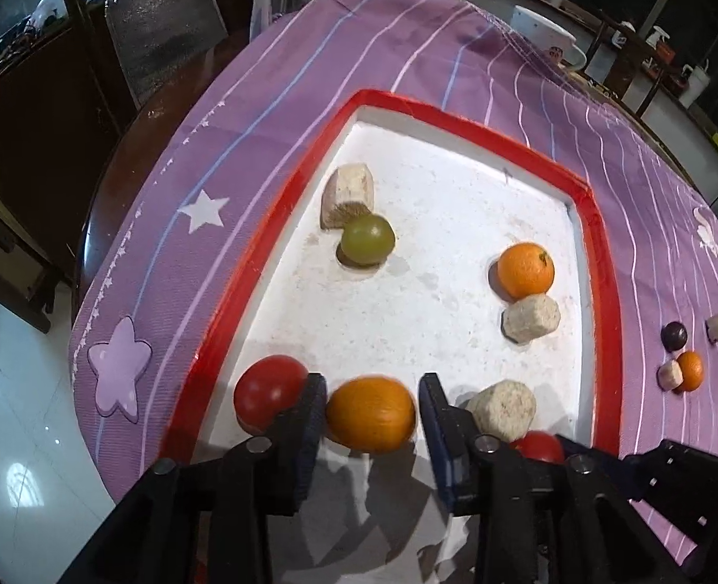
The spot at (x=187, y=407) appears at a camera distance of 11 cm.
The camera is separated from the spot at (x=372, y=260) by 16 cm.
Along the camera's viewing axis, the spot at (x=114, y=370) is 14 cm out.
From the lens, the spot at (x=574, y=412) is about 15 cm away.
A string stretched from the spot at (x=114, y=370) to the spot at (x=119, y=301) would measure 4 cm.
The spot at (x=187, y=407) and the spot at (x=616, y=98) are 106 cm apart.
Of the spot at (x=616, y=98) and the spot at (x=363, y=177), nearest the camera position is the spot at (x=363, y=177).
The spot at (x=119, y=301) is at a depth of 16 cm.
